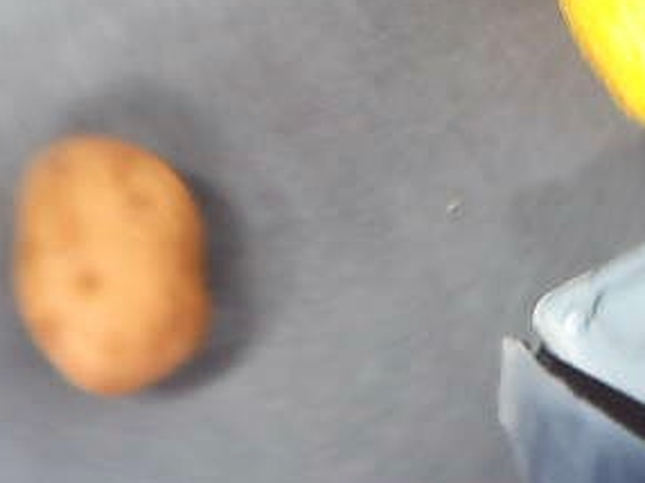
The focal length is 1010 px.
Query: In this picture, how far from the camera is the potato at <109, 258> (centimetres)? No need to be exact. Don't use digits.
Result: Thirty-one centimetres.
Query: For a 5 centimetres opening, is the potato at <109, 258> narrow enough? (Y/N)
Result: N.
